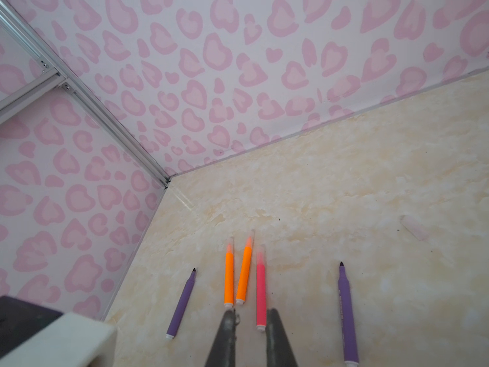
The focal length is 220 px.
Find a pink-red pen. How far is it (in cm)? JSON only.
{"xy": [261, 293], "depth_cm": 36.0}
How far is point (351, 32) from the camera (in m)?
0.453
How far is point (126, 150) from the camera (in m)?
0.741
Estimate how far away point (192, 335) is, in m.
0.386
